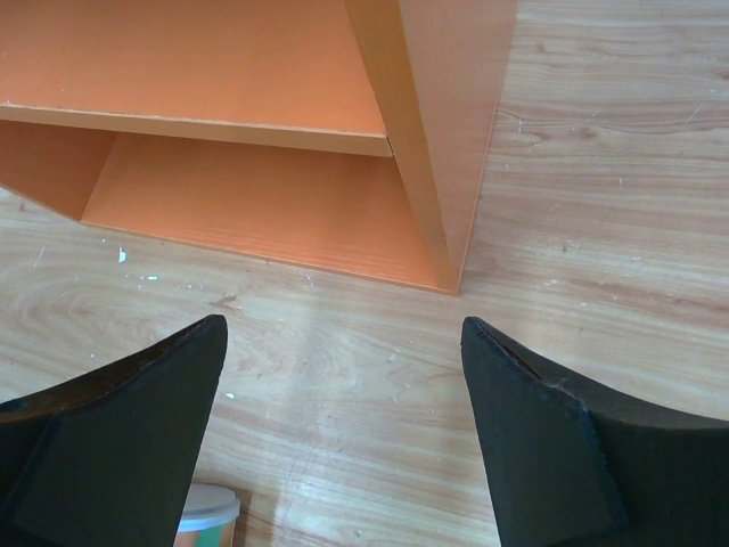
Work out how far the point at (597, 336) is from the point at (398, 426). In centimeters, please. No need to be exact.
It comes to 14 cm.
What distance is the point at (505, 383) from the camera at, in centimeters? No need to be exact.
Estimated at 11 cm.
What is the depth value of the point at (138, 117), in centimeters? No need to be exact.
That's 16 cm.
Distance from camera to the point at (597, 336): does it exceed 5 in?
Yes
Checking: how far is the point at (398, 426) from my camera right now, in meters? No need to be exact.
It's about 0.28 m away.
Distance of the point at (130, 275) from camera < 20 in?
Yes
